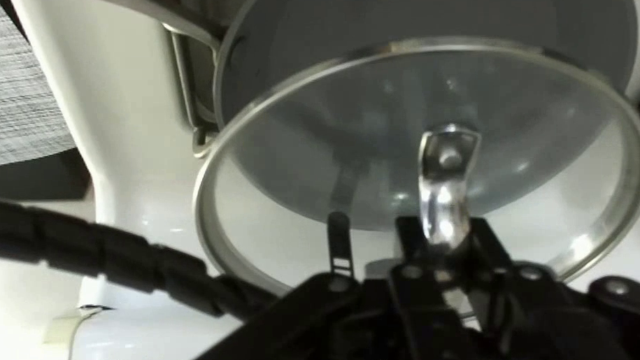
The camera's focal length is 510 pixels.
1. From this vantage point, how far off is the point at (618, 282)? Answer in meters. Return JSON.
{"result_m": 0.116}
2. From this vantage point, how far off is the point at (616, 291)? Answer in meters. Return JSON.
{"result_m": 0.113}
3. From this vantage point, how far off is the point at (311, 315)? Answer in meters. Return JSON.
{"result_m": 0.107}
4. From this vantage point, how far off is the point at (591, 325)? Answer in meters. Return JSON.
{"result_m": 0.095}
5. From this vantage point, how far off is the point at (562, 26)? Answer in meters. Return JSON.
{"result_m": 0.236}
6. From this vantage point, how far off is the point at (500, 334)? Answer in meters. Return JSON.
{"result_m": 0.125}
